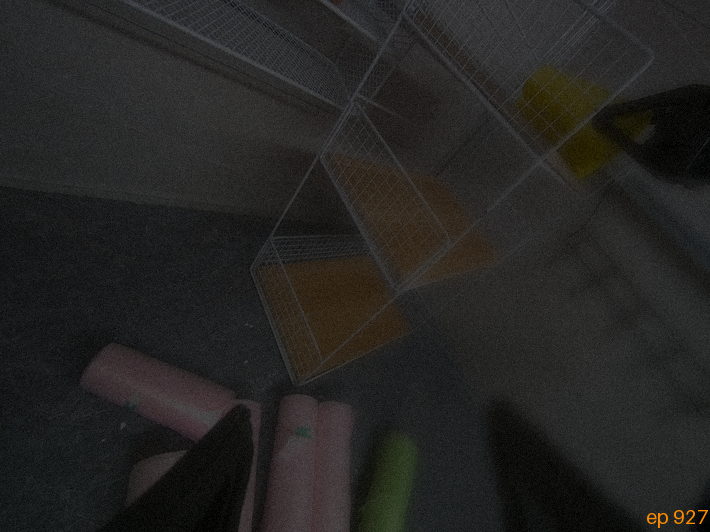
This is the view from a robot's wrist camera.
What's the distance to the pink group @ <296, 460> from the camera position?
Maybe 347 mm.
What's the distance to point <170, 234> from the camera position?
Looks like 464 mm.
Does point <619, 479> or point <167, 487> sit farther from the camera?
Point <619, 479>, I'd say.
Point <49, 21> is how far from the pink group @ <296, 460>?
Approximately 491 mm.
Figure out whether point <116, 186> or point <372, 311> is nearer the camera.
Point <116, 186> is the nearer one.
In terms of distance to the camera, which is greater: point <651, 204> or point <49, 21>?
Point <651, 204> is more distant.
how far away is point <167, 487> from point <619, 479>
Around 776 mm, point to point.
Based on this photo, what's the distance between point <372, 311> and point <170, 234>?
372 mm or so.
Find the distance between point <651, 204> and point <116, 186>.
Just about 859 mm.
